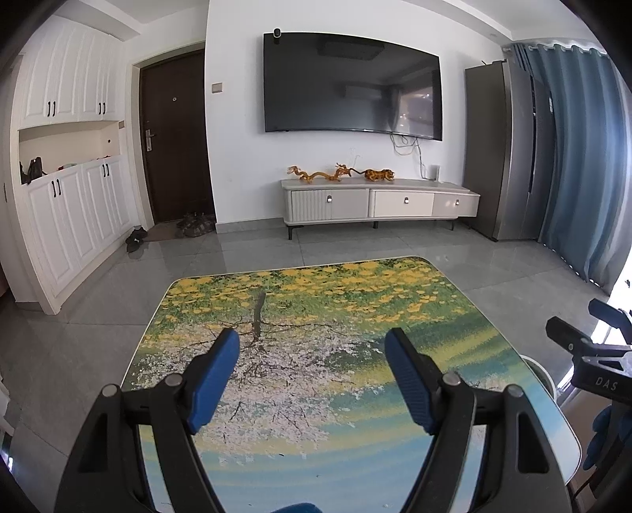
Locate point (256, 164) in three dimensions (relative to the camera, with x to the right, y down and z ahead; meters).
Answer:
(-0.450, -0.804, 1.774)

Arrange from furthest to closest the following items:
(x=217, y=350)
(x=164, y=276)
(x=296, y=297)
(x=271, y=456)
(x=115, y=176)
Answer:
(x=115, y=176) > (x=164, y=276) > (x=296, y=297) > (x=271, y=456) > (x=217, y=350)

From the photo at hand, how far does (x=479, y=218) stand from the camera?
6.347 feet

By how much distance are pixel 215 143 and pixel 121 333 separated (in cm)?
152.7

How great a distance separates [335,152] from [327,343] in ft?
5.929

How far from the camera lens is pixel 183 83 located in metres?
1.732

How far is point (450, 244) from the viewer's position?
1.722 metres

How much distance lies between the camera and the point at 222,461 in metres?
0.175

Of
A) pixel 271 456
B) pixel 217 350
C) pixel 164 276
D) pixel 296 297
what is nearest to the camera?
pixel 217 350

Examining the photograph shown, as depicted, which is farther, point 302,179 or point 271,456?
point 302,179

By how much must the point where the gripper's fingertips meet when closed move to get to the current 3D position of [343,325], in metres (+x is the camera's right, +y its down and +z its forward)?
(0.047, 0.056, 0.232)

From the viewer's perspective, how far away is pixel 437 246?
1.695 metres

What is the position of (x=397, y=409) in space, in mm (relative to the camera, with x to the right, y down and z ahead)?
(96, 164, 230)

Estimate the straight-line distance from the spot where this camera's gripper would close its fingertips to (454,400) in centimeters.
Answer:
8.5

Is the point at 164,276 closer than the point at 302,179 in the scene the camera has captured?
Yes

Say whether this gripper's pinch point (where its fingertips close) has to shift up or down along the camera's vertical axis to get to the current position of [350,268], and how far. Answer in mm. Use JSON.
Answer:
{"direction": "up", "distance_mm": 29}

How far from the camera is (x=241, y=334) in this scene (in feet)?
1.150

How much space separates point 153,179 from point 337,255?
7.349 ft

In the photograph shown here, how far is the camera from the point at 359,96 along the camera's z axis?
155.8 cm

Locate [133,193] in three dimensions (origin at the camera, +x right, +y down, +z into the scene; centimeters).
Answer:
(-194.4, -78.8, 202.0)

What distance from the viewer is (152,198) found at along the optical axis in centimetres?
227.1

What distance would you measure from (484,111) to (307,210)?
195.0 centimetres

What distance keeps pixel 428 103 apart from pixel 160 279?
2.546 meters

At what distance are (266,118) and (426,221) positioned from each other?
5.679 feet

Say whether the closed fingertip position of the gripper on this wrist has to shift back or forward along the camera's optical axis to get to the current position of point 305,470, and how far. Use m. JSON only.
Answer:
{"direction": "forward", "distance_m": 0.043}

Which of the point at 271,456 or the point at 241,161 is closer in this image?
the point at 271,456

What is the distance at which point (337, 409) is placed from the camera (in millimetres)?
239
